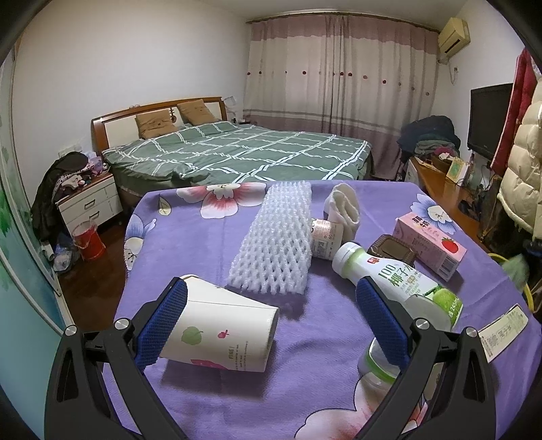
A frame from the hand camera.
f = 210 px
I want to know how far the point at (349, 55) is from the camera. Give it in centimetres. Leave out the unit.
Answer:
204.0
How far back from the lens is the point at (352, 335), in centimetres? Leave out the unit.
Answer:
16.5
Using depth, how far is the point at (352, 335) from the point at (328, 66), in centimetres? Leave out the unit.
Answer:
326.5
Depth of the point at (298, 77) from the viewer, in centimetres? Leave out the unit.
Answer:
255.5
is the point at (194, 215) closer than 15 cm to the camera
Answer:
no
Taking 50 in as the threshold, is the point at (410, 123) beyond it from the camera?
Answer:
yes
